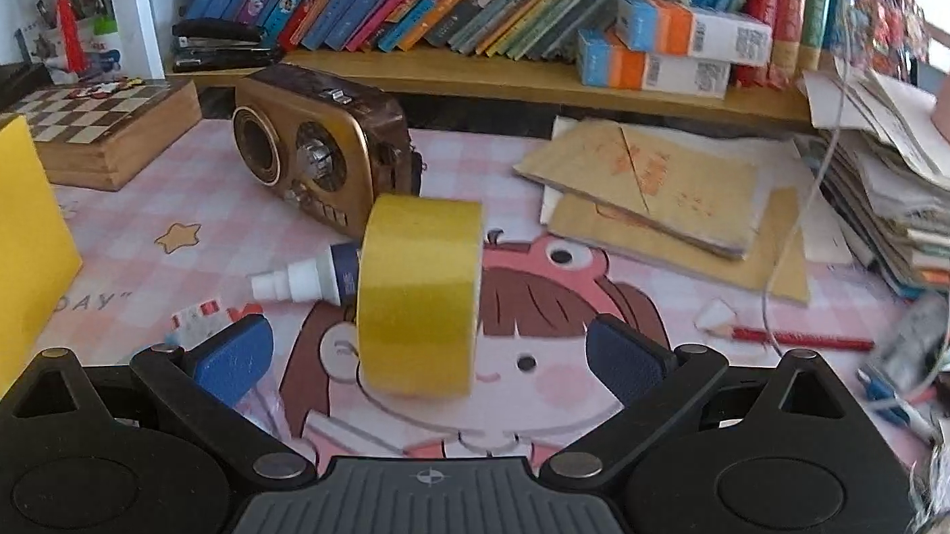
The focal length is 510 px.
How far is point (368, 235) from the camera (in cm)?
18.8
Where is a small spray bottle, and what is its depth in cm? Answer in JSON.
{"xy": [304, 277], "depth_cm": 25.9}
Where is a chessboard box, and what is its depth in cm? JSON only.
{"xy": [109, 136], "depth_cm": 36.9}
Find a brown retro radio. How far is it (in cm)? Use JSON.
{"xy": [325, 163], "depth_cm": 29.4}
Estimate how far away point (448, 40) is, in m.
0.510
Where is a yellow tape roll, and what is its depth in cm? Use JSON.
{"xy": [419, 301], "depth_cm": 17.6}
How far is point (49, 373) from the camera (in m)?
0.068
